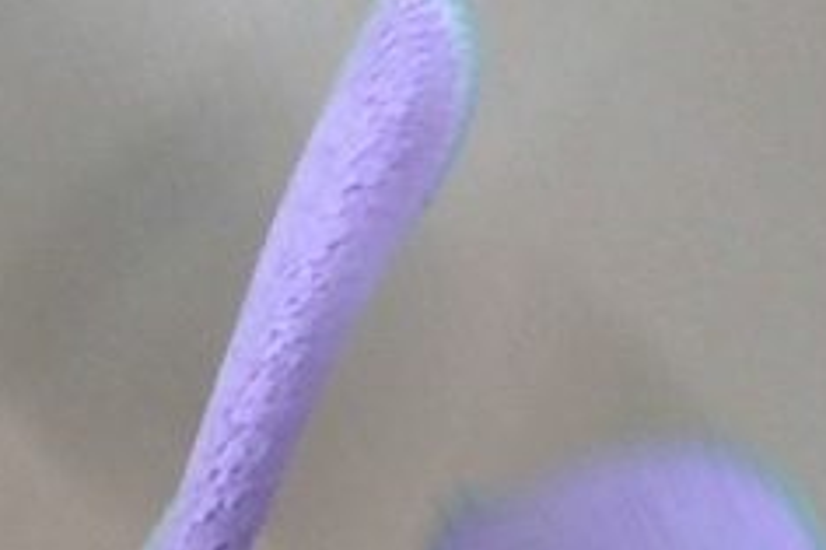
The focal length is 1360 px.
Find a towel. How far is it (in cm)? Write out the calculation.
Pixel: (344, 253)
Edges: (238, 311), (335, 359)
Apparent span = √((335 - 238)² + (359 - 311)²) = 108 px
Actual span ≈ 1.2 cm
Distance = focal length · actual span / apparent span = 1360 · 1.2 / 108 = 15.1 cm
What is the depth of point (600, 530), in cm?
26.1
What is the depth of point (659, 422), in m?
0.39
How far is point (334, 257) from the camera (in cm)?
15.2
